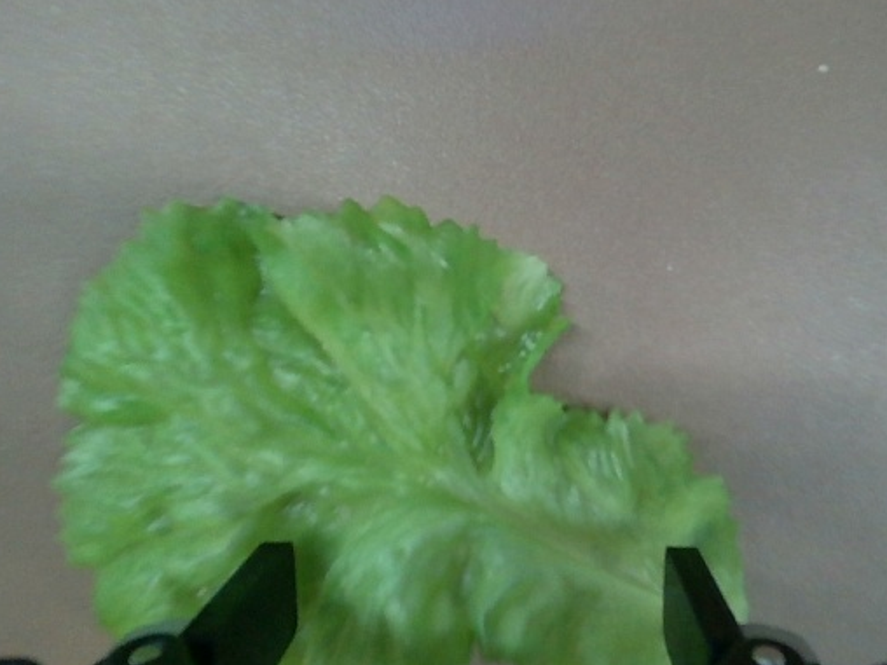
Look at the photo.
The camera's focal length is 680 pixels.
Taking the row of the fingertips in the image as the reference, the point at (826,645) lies below it.
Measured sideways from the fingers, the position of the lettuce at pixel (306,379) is 38 mm left.
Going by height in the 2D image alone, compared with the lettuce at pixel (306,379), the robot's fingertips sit lower.
